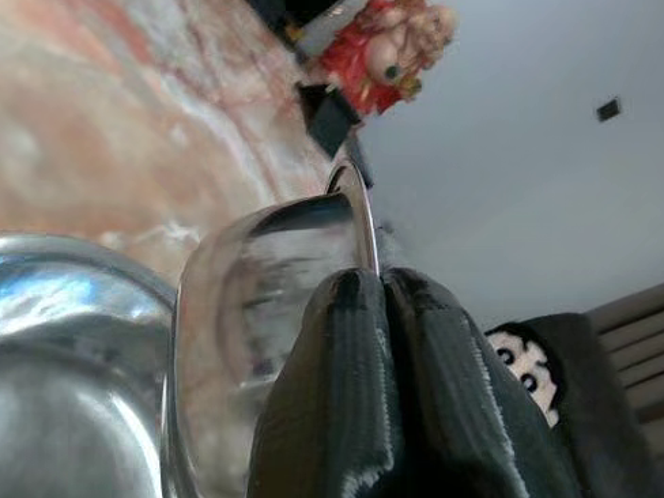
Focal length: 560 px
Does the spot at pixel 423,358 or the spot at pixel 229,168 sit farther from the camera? The spot at pixel 229,168
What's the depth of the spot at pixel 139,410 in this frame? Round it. About 8 in
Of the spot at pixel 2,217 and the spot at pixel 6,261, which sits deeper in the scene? The spot at pixel 2,217
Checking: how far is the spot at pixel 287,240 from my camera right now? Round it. About 6 in
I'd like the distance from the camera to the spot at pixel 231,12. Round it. About 28 in
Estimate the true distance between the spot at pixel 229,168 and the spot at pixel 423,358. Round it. About 16 in
